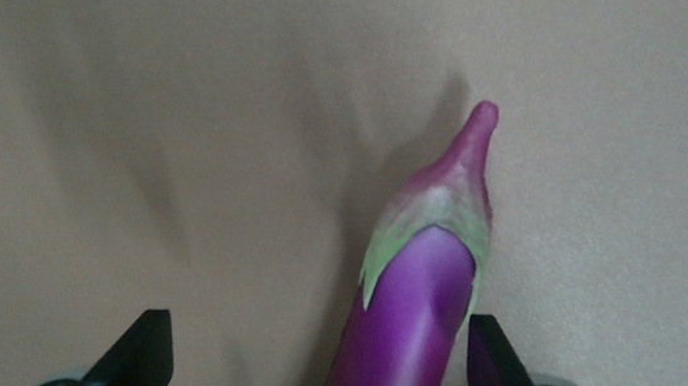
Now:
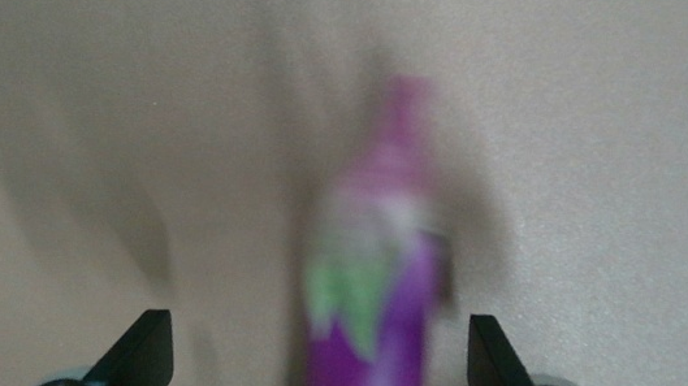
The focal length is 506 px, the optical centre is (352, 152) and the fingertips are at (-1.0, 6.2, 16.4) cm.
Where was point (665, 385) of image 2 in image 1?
[666, 384]
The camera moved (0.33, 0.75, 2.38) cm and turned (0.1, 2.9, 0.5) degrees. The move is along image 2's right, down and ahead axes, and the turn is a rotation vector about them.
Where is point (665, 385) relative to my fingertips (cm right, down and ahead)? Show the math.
Same point in image 1: (666, 384)
Lens distortion: small
With the camera's turn undone = (666, 384) rotated by (-0.1, -2.9, -0.5) degrees = (634, 376)
Disparity in x = 634 - 665 = -31 px
Pixels from centre = 634 - 352 = 282 px
Depth = (focal length · move right - pixels from centre · move ahead) / disparity = (506 · 0.33 - 282 · 2.38) / (-31) = (166.98 - 671.16) / (-31) = -504.18 / (-31) = 16.3 cm
Right of the camera ≈ 10.2 cm
Down from the camera ≈ 7.6 cm
From the fingertips = (right, down, depth) - fingertips = (10.2, 7.6, 16.3) - (-1.0, 6.2, 16.4) = (11.2, 1.4, -0.1) cm
Between the fingers? no
